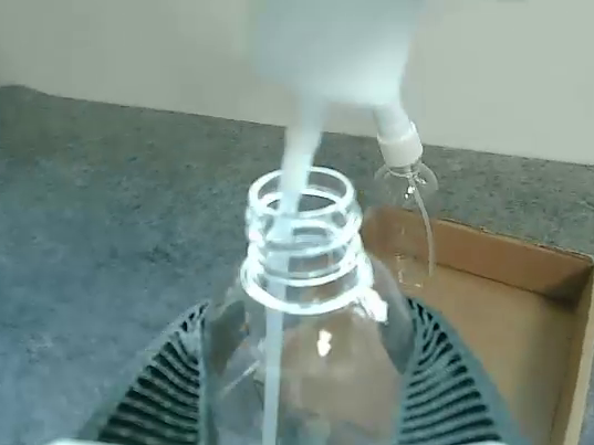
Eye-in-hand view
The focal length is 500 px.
Input: What's the depth to the point at (x=164, y=146), in metres? Roughly is fine. Leave out the unit.
Output: 0.52
Input: Can you tell how far the point at (x=497, y=258) is from the camera, in metres? Roughly is fine. Leave out the unit.
Output: 0.32
Input: Depth estimate for the point at (x=519, y=348), please. [metres] Roughly is fine. Leave out the unit.
Output: 0.29
